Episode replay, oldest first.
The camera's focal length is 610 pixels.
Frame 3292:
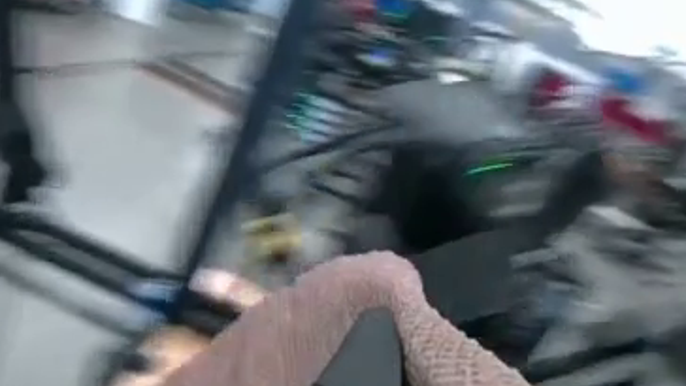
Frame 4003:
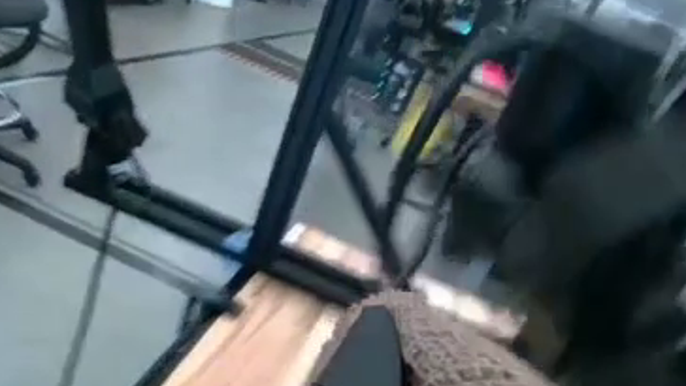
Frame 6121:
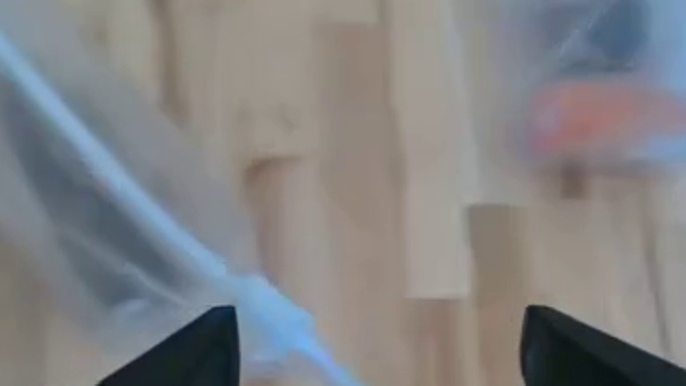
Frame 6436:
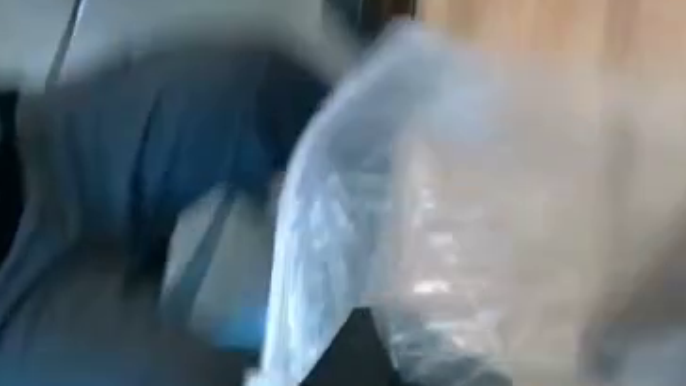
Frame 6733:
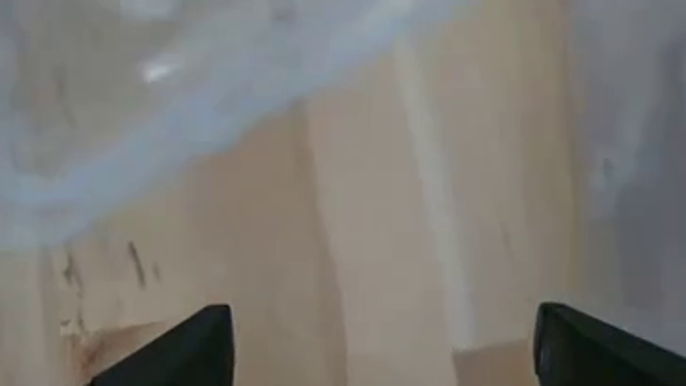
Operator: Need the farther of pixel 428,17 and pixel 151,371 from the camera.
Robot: Pixel 428,17 is the more distant one.
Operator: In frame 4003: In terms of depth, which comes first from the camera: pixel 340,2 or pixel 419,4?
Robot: Pixel 340,2 is closer.
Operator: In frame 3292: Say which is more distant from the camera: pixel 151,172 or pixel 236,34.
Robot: Pixel 236,34 is farther.
